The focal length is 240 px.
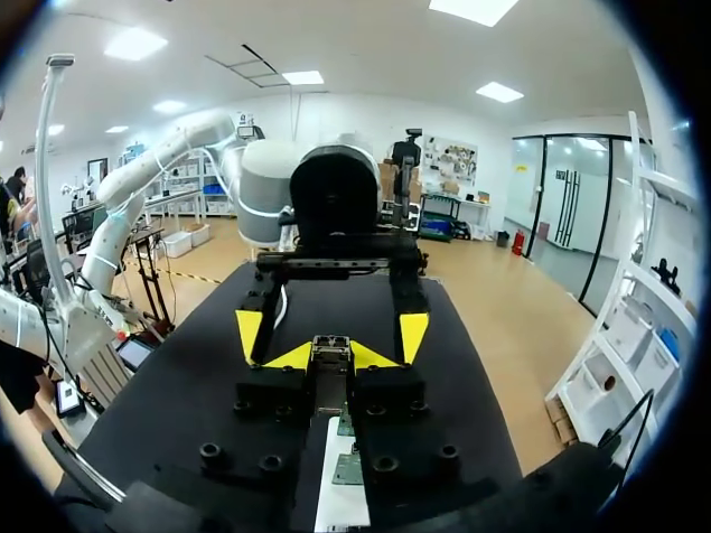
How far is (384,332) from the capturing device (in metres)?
0.517

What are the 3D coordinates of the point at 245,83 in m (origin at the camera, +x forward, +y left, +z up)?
(2.728, 1.764, 3.040)

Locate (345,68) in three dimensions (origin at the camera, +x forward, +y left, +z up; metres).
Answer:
(2.536, 0.088, 2.848)

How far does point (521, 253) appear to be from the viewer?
144.74 inches

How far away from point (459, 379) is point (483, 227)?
472.7 cm

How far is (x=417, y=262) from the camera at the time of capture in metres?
0.173

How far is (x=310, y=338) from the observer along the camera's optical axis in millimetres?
475

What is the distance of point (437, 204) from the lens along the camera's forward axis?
13.486 ft

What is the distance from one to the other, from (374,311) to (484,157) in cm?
464.9

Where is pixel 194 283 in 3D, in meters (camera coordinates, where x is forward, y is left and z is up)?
(1.920, 1.561, -0.183)

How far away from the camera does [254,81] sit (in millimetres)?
2703

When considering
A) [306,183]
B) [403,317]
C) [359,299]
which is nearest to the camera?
[403,317]

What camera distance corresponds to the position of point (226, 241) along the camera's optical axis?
2968 millimetres

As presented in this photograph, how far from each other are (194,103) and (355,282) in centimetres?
502.3

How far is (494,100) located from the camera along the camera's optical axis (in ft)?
9.216

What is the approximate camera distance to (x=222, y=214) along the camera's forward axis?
13.282 ft

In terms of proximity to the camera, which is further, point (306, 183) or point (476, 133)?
point (476, 133)

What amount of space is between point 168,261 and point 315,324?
9.127 ft

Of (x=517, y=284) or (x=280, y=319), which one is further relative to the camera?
(x=517, y=284)

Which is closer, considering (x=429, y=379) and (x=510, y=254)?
(x=429, y=379)

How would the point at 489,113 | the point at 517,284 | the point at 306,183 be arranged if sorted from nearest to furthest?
the point at 306,183, the point at 517,284, the point at 489,113

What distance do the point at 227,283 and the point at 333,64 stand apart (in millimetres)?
3375

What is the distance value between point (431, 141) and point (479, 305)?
3.149 metres
